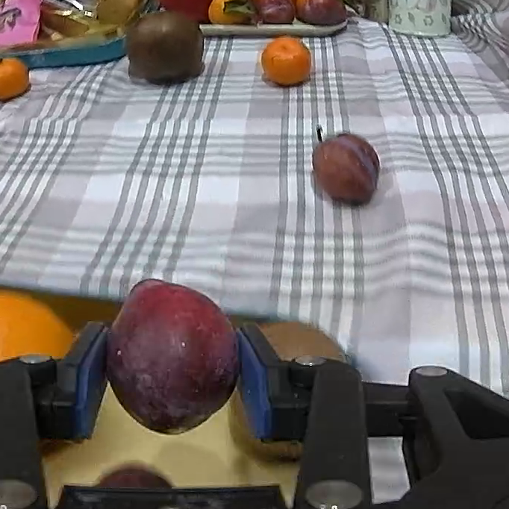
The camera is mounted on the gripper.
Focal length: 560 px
**Question:** To tow the brown kiwi-like fruit at (166, 46) toward the nearer side edge of the picture, do you pull it right?
**Answer:** no

**Question:** Would the brown kiwi-like fruit at (166, 46) be in the half of this photo touching the neighbouring image if the neighbour went on the right?
**Answer:** no

